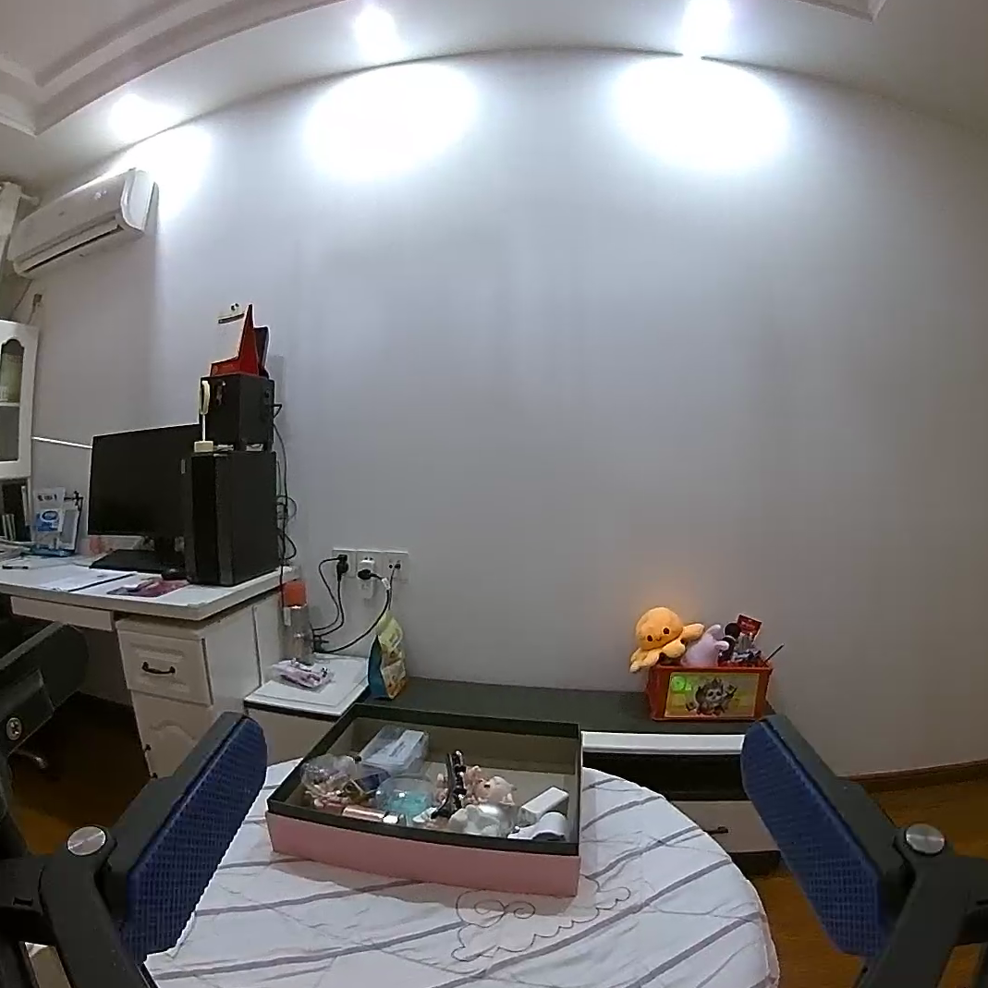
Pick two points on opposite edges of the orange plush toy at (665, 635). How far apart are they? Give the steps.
Real span ≈ 15.1 cm
Edge pixels: (650, 666), (676, 615)
Span in pixels = sqrt((676 - 650)^2 + (666 - 615)^2) = 57 px
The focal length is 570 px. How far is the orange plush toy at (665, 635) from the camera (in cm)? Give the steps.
Depth = focal length * real span / span in pixels = 570 * 15.1 / 57 = 151.0 cm
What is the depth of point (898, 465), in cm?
143.6
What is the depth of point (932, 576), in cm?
145.9
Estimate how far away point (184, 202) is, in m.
1.626
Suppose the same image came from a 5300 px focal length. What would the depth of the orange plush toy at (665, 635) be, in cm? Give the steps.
Depth = focal length * real span / span in pixels = 5300 * 15.1 / 57 = 1404.0 cm
